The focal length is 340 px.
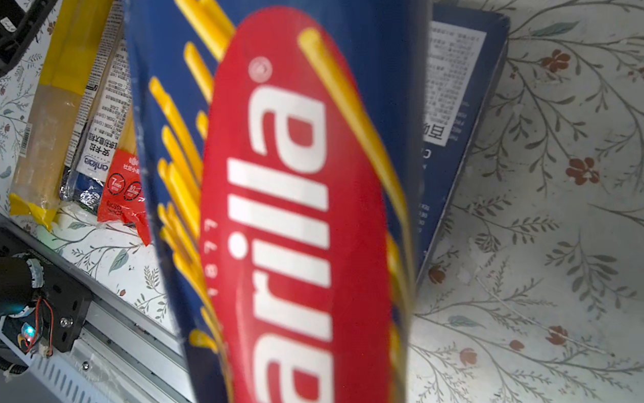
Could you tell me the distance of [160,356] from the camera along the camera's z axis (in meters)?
0.33

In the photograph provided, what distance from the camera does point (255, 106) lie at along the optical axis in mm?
50

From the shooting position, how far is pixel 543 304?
0.24 m

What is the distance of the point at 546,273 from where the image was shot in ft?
0.79

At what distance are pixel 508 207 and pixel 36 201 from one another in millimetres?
473

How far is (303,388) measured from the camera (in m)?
0.05

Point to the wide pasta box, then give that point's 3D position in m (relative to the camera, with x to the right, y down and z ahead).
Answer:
[460,85], at (0.078, -0.062, 0.202)

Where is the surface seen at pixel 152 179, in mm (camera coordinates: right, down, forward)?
(-33, -4, 64)

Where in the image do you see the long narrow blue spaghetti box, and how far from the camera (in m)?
[295,174], 0.050 m

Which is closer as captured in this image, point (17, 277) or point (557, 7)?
point (557, 7)

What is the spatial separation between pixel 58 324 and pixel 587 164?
51.3 centimetres

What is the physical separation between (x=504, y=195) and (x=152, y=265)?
0.33 metres

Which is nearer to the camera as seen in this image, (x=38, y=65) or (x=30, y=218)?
(x=30, y=218)

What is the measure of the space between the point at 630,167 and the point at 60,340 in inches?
20.94

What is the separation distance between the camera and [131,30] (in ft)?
0.20

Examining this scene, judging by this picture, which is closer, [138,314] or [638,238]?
[638,238]

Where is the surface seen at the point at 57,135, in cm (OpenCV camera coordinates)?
(-30.2, -7.0, 37.2)

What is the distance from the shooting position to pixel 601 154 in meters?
0.24

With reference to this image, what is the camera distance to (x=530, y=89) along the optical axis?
0.851 feet
